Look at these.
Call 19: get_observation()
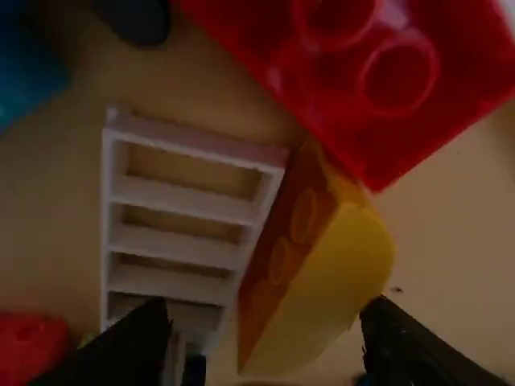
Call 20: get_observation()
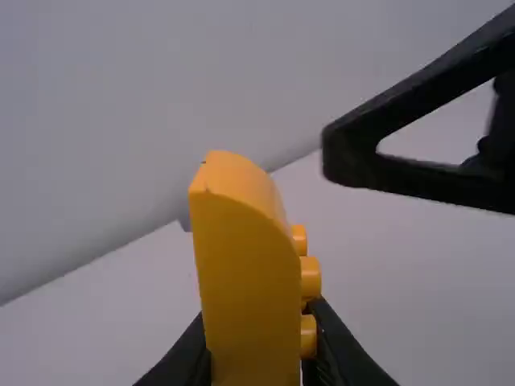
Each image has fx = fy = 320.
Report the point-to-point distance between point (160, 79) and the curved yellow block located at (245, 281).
Roughly 319 millimeters.

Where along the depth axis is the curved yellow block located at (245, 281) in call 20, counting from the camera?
Roughly 61 millimeters.

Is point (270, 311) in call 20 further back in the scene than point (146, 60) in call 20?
No.

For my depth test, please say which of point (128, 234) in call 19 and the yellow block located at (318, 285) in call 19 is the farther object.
Point (128, 234) in call 19.

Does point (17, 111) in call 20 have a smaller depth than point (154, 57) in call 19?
No.

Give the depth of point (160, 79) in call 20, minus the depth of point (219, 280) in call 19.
230 millimeters.

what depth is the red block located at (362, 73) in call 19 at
Roughly 52 millimeters.

